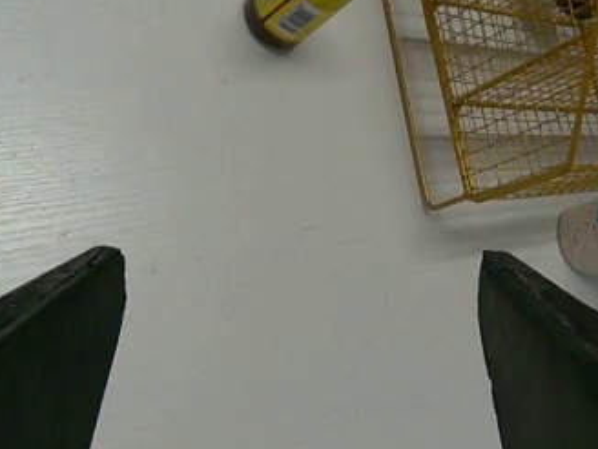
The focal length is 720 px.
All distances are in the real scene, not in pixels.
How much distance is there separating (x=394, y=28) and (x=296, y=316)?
0.231 meters

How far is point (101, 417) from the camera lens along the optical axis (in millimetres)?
350

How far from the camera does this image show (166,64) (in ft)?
1.340

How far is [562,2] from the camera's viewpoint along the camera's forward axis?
0.575m

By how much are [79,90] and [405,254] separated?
0.231m

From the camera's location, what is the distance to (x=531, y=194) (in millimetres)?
482

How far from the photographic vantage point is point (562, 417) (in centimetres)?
9.5

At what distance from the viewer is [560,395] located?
0.315ft

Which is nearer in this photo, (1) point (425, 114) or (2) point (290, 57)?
(2) point (290, 57)

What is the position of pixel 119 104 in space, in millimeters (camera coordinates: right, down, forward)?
(-97, -65, 388)

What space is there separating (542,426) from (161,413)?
290 millimetres

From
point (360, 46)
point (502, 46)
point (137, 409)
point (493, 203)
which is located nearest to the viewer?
point (137, 409)

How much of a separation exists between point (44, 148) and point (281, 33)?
6.25 inches

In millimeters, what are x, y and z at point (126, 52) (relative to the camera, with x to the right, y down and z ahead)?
(-96, -96, 396)

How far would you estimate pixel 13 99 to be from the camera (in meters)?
0.357

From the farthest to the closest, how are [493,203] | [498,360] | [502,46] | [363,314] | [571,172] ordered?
1. [502,46]
2. [493,203]
3. [363,314]
4. [571,172]
5. [498,360]

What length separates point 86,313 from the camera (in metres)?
0.128

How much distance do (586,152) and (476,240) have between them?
6.83 inches

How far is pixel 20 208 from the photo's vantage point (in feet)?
1.146

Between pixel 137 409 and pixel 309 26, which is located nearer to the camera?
pixel 137 409

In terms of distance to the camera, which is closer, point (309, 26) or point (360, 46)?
point (309, 26)

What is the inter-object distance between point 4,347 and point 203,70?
1.121ft

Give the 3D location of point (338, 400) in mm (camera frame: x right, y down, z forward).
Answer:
(23, 102, 425)
